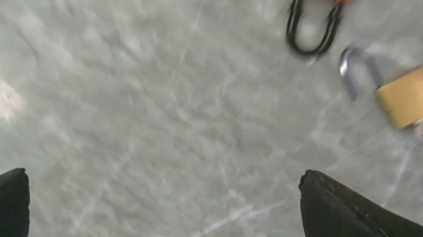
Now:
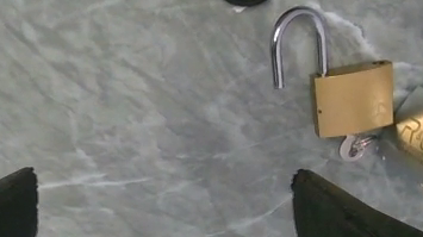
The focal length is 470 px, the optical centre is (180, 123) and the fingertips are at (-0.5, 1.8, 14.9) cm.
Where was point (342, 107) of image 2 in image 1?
[404, 104]
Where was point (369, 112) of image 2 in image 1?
out of view
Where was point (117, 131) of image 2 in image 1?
[254, 169]
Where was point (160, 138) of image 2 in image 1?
[285, 166]
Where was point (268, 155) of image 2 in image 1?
[366, 157]
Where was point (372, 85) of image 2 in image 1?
[417, 83]
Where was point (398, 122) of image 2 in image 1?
out of view
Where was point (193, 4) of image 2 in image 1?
[281, 67]
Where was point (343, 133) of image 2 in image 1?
[412, 122]
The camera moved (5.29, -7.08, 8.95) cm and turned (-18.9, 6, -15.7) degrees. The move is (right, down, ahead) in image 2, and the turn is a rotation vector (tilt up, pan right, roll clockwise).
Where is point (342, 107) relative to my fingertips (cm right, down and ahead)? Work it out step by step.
Same point in image 1: (404, 104)
Lens distortion: small
Without the rotation = (404, 104) rotated by (18.9, -6, 15.7) degrees = (373, 4)
Disparity in y = 4 - 107 = -103 px
Pixels from centre = 4 - 123 = -119 px
Depth = (focal length * move down - pixels from centre * move ahead) / disparity = (470 * (-7.08) - (-119) * 8.95) / (-103) = (-3327.6 - (-1065.05)) / (-103) = -2262.55 / (-103) = 22.0 cm
Right of the camera = (x - centre x) * depth / focal length = (342 - 180) * 22.0 / 470 = 7.6 cm
Down from the camera = (y - centre y) * depth / focal length = (107 - 123) * 22.0 / 470 = -0.7 cm
Offset = (right, down, depth) - fingertips = (7.6, -0.7, 22.0) - (-0.5, 1.8, 14.9) = (8.1, -2.5, 7.1) cm
Between the fingers? no
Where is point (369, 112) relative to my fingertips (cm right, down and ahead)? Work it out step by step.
Same point in image 1: out of view, so can't triangulate
Depth by eye ≈ 21.9 cm
Right of the camera = (x - centre x) * depth / focal length = (369 - 180) * 21.9 / 470 = 8.8 cm
Down from the camera = (y - centre y) * depth / focal length = (112 - 123) * 21.9 / 470 = -0.5 cm
Offset = (right, down, depth) - fingertips = (8.8, -0.5, 21.9) - (-0.5, 1.8, 14.9) = (9.3, -2.3, 7.0) cm
Between the fingers? no
